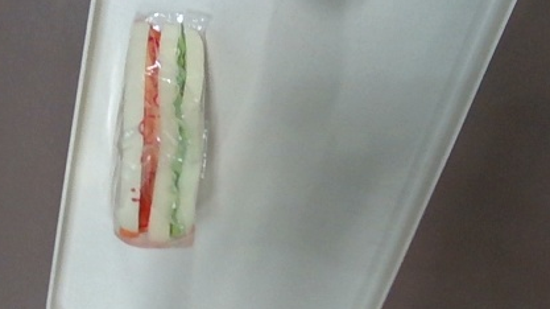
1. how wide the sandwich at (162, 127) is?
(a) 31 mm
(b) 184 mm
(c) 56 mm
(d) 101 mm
c
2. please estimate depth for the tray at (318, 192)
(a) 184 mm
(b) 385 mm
b
